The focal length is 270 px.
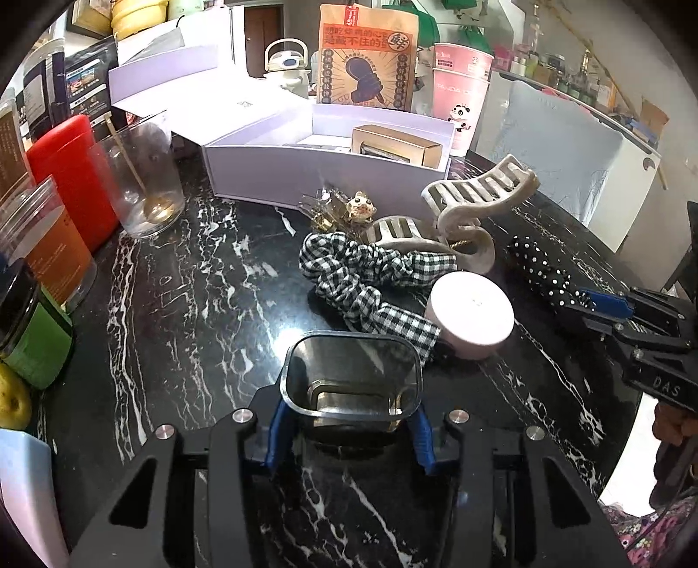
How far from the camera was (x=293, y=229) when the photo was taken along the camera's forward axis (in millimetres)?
202

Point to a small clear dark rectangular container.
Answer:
(351,378)

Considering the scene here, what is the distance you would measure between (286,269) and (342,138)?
28.6cm

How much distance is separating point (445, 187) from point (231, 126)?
0.24 m

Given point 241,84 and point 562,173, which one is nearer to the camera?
point 241,84

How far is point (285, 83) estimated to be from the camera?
413 millimetres

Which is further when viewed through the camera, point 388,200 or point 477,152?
point 477,152

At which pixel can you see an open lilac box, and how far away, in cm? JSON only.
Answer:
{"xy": [306, 175], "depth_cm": 19.3}

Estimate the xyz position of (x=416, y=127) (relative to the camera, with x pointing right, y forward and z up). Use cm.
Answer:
(9.5, 31.2, 23.3)

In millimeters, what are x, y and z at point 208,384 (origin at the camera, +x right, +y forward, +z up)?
(-72, 119, -46)

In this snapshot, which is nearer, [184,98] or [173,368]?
[173,368]

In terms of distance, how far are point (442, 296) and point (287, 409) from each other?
9.3 centimetres

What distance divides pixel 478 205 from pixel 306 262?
0.10 m

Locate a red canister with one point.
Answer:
[72, 175]

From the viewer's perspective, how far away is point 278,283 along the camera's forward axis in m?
0.17

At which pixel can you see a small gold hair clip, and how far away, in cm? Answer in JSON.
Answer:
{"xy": [338, 210], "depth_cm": 17.6}

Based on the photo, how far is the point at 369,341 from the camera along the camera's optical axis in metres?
0.09

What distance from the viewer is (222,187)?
0.764 ft

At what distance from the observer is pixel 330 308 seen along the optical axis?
0.15m

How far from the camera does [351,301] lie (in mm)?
133

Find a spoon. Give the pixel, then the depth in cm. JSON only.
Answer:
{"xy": [142, 184], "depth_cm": 16.3}

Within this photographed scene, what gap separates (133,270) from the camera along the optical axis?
173mm

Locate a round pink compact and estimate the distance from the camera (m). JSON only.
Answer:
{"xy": [471, 317], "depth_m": 0.124}
